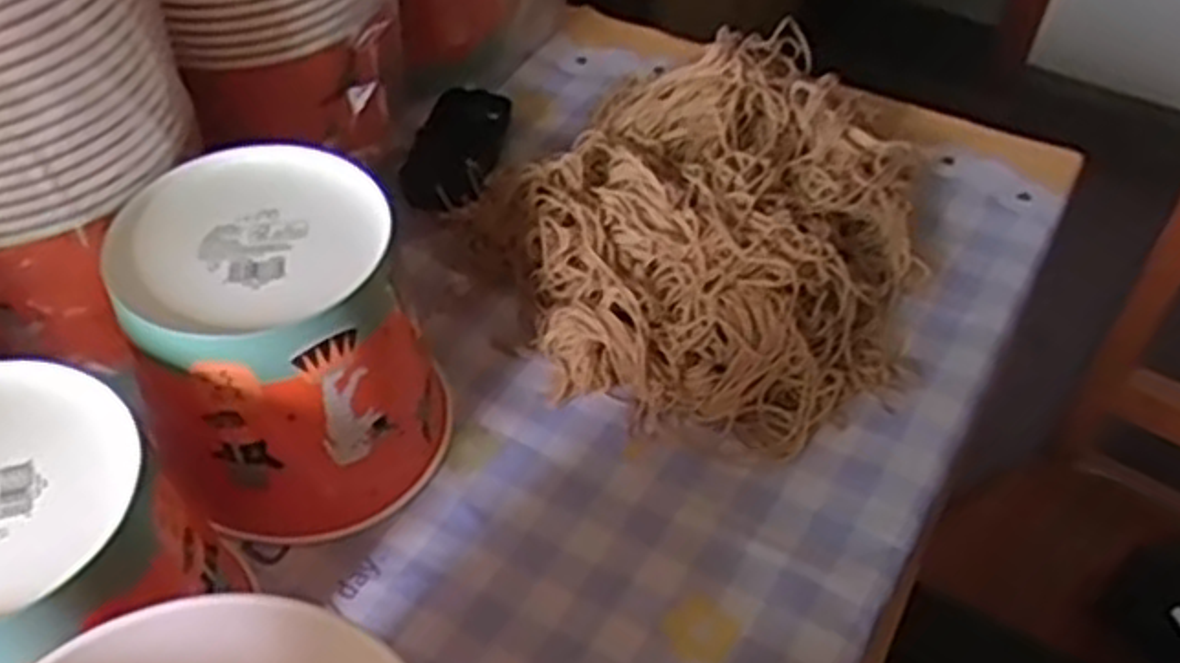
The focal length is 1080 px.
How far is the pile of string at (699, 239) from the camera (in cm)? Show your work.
Opposite edges: (787, 20), (787, 458)
Real span ≈ 26.4 cm
Apparent span = 458 − 20 = 438 px
Depth = focal length × real span ÷ apparent span = 1080 × 26.4 ÷ 438 = 65.1 cm
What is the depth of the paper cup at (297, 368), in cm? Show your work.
Opposite edges: (216, 151), (343, 537)
Real span ≈ 20.5 cm
Apparent span = √((343 − 216)² + (537 − 151)²) = 406 px
Depth = focal length × real span ÷ apparent span = 1080 × 20.5 ÷ 406 = 54.5 cm
